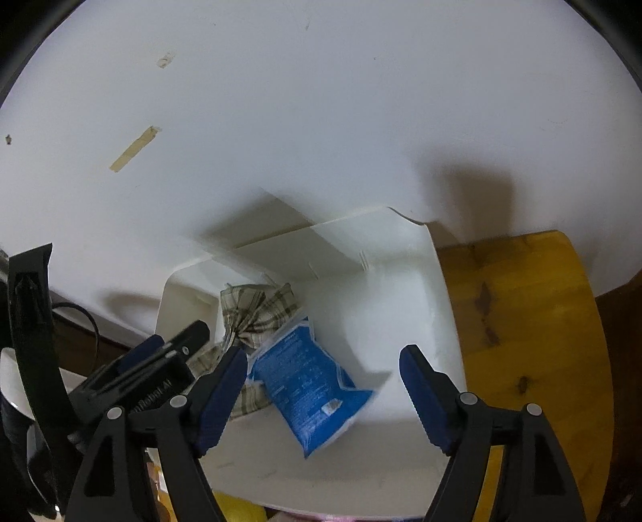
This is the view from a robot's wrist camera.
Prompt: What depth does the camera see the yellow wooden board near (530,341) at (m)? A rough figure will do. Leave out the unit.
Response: 0.17

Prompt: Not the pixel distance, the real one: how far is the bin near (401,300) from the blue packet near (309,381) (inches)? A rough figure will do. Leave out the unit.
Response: 5

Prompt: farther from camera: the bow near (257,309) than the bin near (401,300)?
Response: Yes

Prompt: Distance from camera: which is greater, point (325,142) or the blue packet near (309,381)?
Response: blue packet near (309,381)

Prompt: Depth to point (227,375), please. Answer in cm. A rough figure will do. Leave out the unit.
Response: 8

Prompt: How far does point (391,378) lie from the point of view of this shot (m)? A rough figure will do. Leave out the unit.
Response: 0.21

